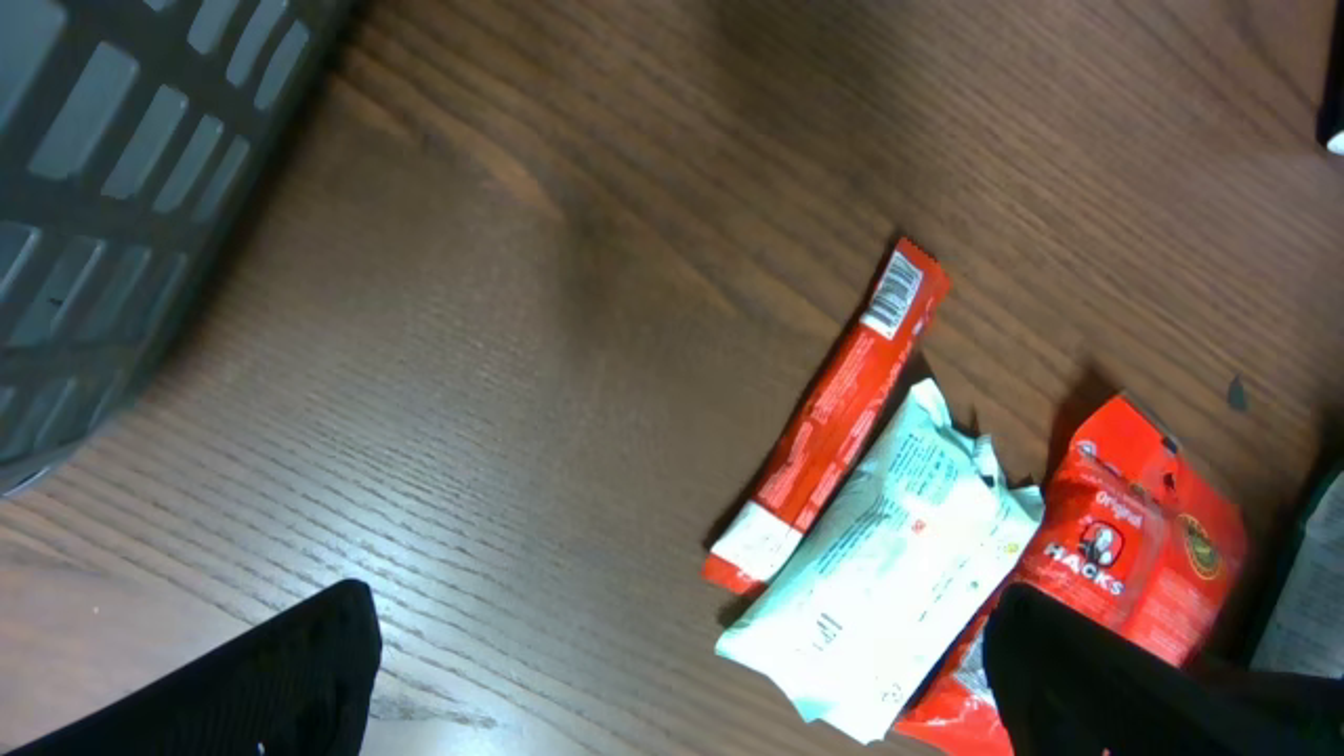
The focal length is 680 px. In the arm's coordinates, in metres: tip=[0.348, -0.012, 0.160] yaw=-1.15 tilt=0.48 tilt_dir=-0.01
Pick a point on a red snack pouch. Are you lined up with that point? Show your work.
Red snack pouch: pixel (828, 431)
Going straight down, the gripper lands at: (578, 458)
Error right in the image ≈ 0.096 m
Error up in the image ≈ 0.011 m
Image right, in the arm's axes = (cos(yaw), sin(yaw)) = (cos(-1.15), sin(-1.15)) = (0.408, -0.913)
Image up, in the arm's axes = (-sin(yaw), cos(yaw)) = (0.913, 0.408)
Move = error right × image right + error up × image up = 0.096 × (0.408, -0.913) + 0.011 × (0.913, 0.408) = (0.049, -0.083) m
Target = tip + move = (0.348, -0.012) + (0.049, -0.083) = (0.397, -0.095) m
Distance to move = √(0.049² + (-0.083)²) = 0.096 m
Lined up (within 0.02 m)? 0.096 ≥ 0.02, so no
